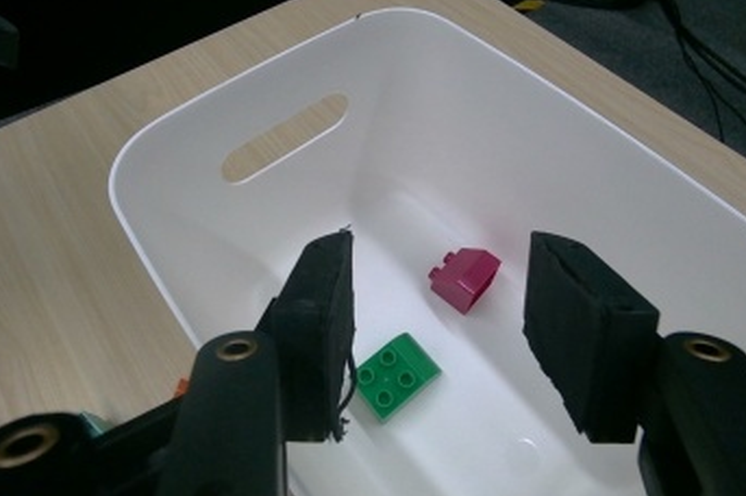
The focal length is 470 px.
[request] How wide must the gripper open to fit around the green brick located at (399,370)? Reply in plain English.
[reply] The width of the green brick located at (399,370) is 4.2 centimeters.
[request] Compute the depth of the green brick located at (399,370) in camera coordinates. Reply in plain English.
[reply] The distance between the lens and the green brick located at (399,370) is 27.4 centimeters.
